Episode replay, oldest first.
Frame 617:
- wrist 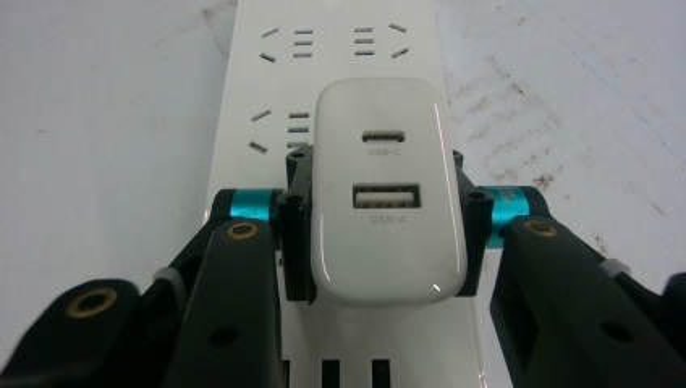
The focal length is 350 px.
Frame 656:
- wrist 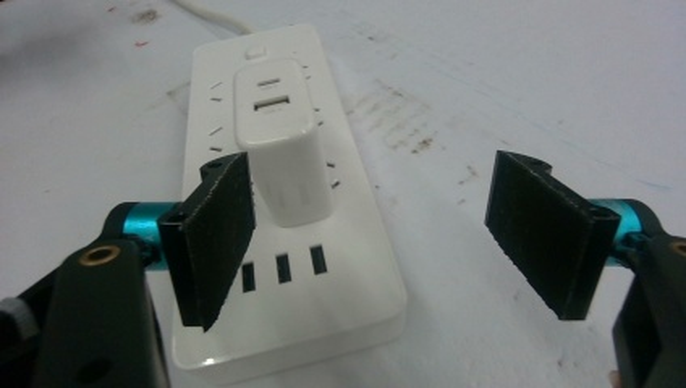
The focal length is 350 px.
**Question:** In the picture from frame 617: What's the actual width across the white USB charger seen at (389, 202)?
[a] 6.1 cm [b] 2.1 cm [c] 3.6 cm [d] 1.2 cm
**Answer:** [c]

